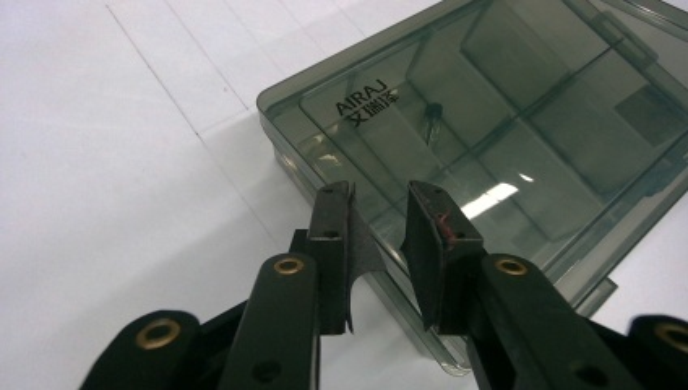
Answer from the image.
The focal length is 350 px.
The range from the camera to the box seen at (x=505, y=106) is 19.8 cm.
From the viewpoint of this photo, the point at (x=247, y=86) is 20.2 cm away.
The distance between the lens and the point at (x=75, y=116) is 18.1 cm.
Relative to the camera, the point at (x=260, y=168) sits at a depth of 18.5 cm.
Ranking the point at (x=430, y=54) and the point at (x=382, y=26) by depth, the farther comes out as the point at (x=382, y=26).
